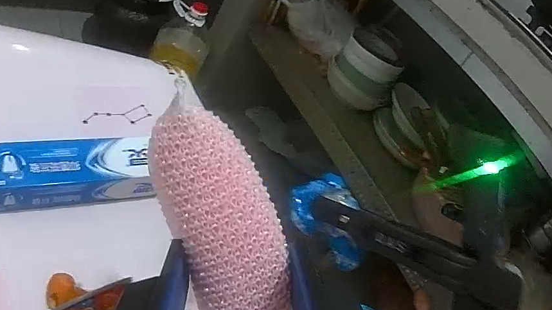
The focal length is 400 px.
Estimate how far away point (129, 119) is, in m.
0.410
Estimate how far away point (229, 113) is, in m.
1.323
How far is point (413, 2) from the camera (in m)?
0.617
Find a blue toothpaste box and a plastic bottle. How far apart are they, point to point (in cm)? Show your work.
Blue toothpaste box: at (39, 172), depth ≈ 27.8 cm
Plastic bottle: at (182, 48), depth ≈ 107.9 cm
Offset across the image ≈ 31.4 cm
Depth offset = 107.9 - 27.8 = 80.1 cm
Distance = √(offset across the image² + depth offset²) = √(31.4² + 80.1²) = 86.0 cm
